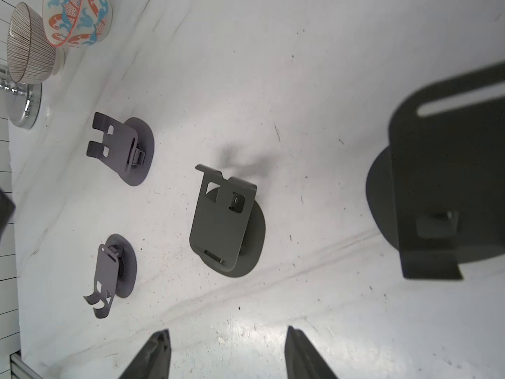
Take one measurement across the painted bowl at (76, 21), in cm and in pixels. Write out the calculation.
Real size ≈ 9.7 cm
Edge pixels: (44, 23), (110, 23)
Size in pixels = 110 - 44 = 66 px
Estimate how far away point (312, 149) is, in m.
0.192
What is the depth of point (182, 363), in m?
0.277
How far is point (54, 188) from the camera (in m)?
0.460
